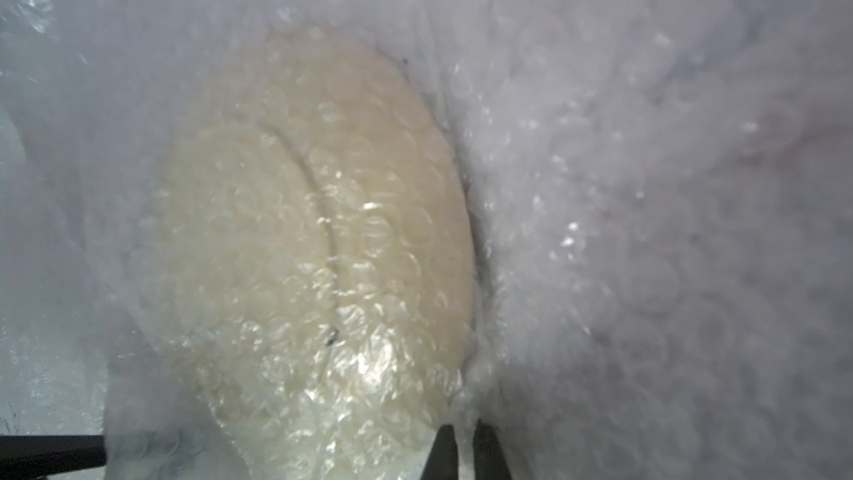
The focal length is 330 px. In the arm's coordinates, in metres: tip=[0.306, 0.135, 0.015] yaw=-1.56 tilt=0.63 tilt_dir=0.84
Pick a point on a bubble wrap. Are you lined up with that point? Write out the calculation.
Bubble wrap: at (693, 124)
Where the gripper would land if it went straight down: (467, 448)
Gap right in the picture ≈ 0.051 m
Gap up in the picture ≈ 0.078 m
Picture right, in the arm's axes = (cos(yaw), sin(yaw)) = (cos(-1.56), sin(-1.56)) = (0.011, -1.000)
Picture up, in the arm's axes = (-sin(yaw), cos(yaw)) = (1.000, 0.011)
Move = gap right × picture right + gap up × picture up = 0.051 × (0.011, -1.000) + 0.078 × (1.000, 0.011) = (0.079, -0.050) m
New position = tip + move = (0.306, 0.135) + (0.079, -0.050) = (0.385, 0.085) m
Length of the move = √(0.079² + (-0.050)²) = 0.093 m
Lined up (within 0.02 m)? 0.093 ≥ 0.02, so no
